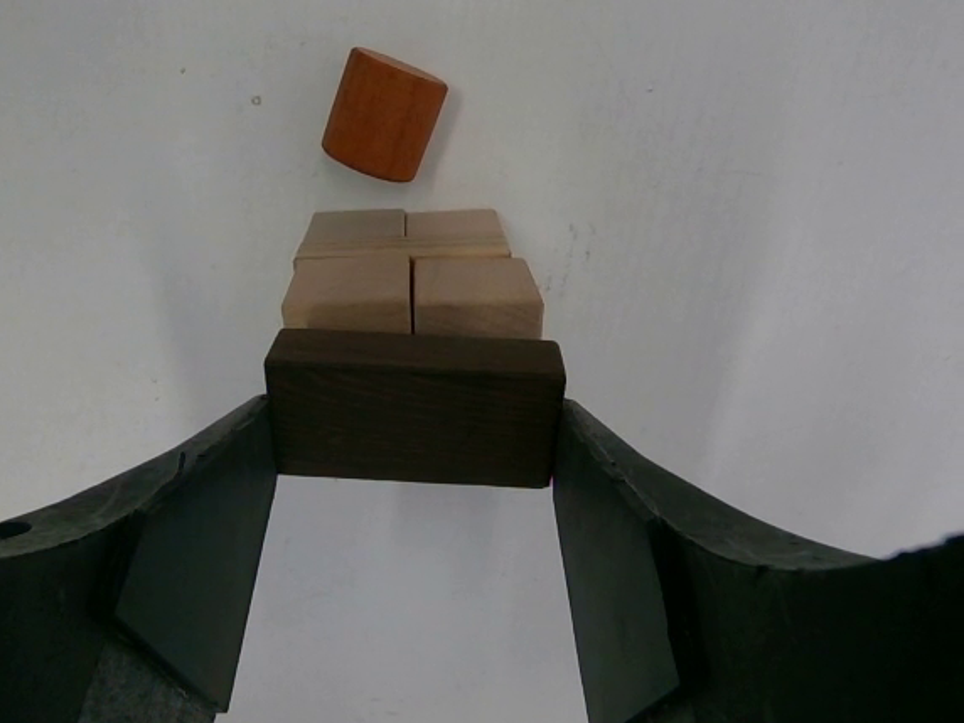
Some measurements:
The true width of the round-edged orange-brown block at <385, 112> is 2.7 cm.
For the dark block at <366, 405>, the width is 3.2 cm.
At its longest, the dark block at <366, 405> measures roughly 6.0 cm.
